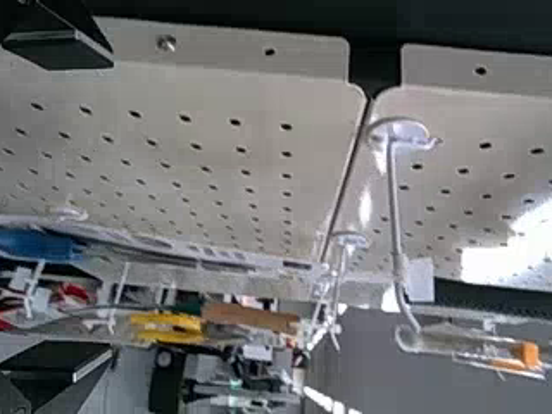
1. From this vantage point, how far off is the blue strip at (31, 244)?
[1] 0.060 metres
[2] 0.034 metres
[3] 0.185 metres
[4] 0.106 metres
[3] 0.185 metres
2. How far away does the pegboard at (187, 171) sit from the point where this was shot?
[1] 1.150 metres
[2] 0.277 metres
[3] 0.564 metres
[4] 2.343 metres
[2] 0.277 metres
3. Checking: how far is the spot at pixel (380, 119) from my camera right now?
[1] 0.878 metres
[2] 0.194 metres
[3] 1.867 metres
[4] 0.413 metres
[2] 0.194 metres
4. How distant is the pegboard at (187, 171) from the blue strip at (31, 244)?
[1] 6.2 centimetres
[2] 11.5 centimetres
[2] 11.5 centimetres
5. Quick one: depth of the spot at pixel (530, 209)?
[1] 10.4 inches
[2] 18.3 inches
[1] 10.4 inches
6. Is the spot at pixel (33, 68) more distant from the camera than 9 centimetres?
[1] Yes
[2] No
[1] Yes
